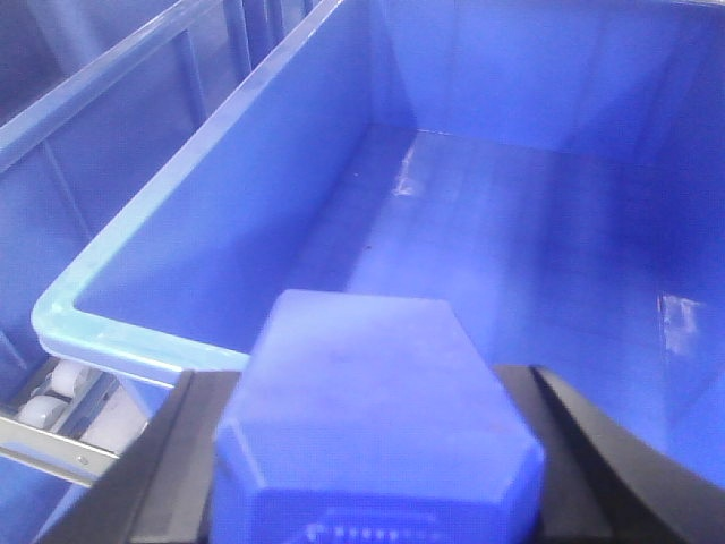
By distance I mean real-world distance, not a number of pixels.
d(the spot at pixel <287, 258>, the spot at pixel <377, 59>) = 254 millimeters
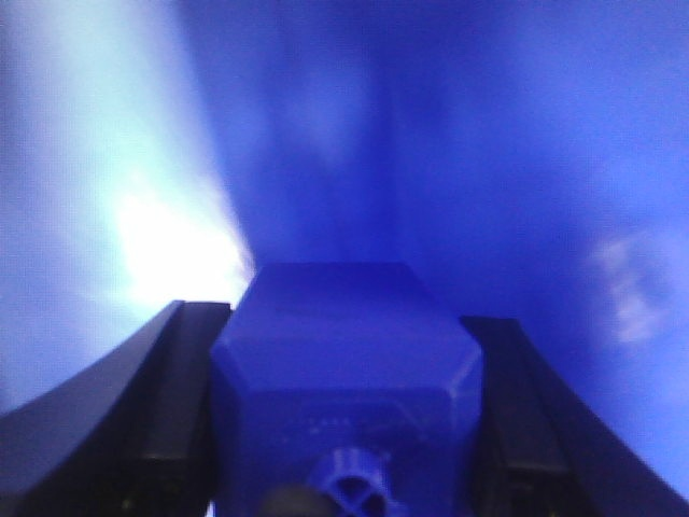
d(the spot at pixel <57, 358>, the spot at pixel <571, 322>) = 168 millimeters
